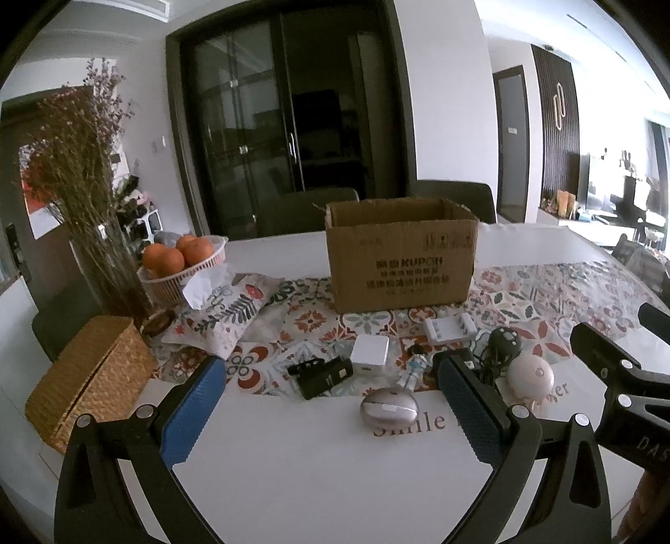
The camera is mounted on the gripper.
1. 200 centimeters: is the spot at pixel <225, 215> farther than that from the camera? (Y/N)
N
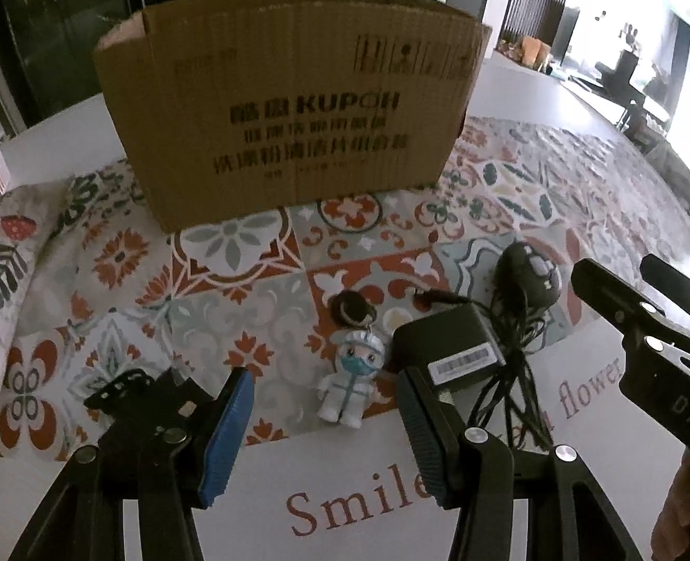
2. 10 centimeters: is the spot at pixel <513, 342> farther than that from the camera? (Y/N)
Y
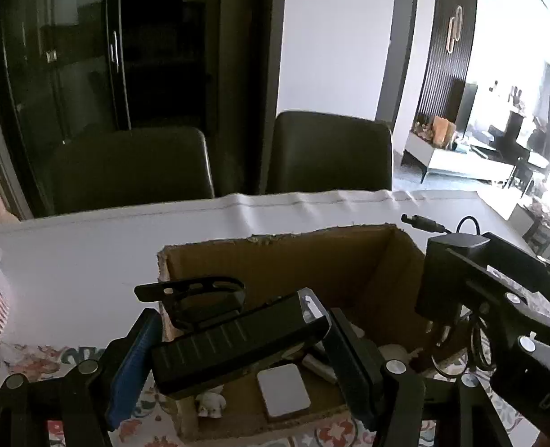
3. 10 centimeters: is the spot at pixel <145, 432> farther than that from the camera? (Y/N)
Y
